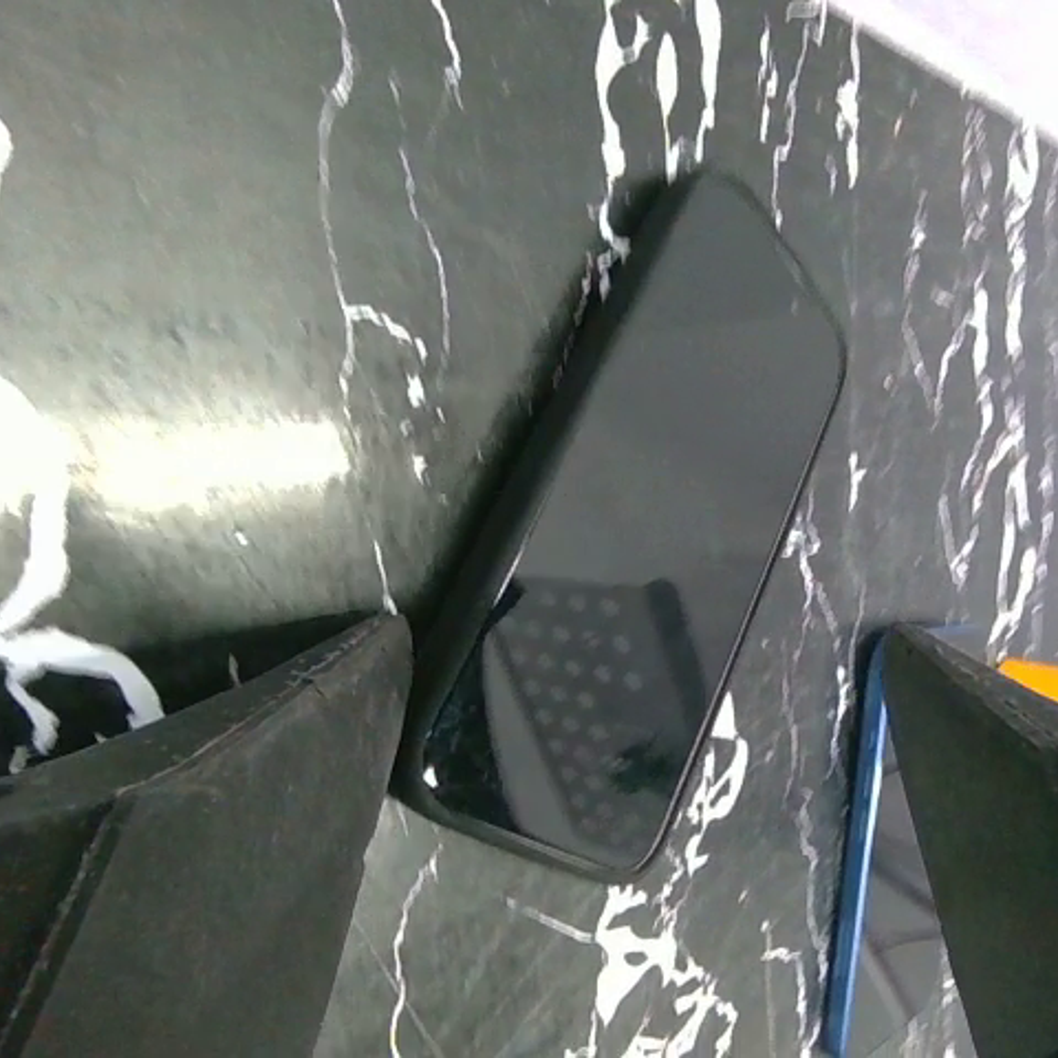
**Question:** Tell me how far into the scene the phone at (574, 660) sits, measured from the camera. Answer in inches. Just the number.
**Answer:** 6.8

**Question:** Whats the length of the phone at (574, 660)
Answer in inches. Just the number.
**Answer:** 5.9

